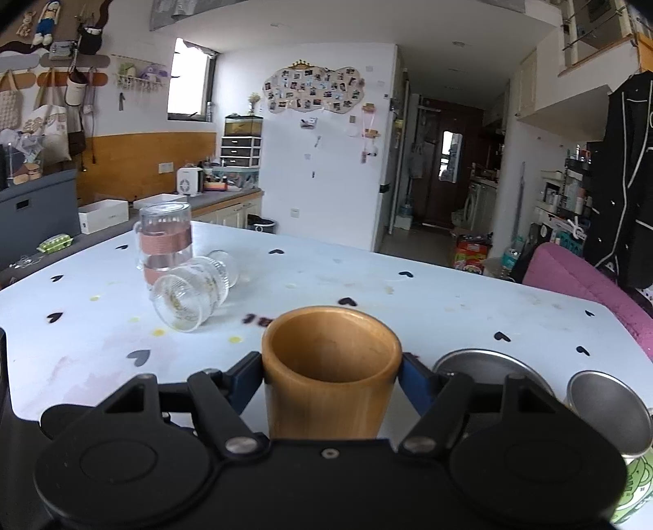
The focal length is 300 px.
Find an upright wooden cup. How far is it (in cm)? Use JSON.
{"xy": [331, 367], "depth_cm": 15.7}
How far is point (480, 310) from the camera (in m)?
0.440
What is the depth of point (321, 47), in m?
1.970
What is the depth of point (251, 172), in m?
2.451
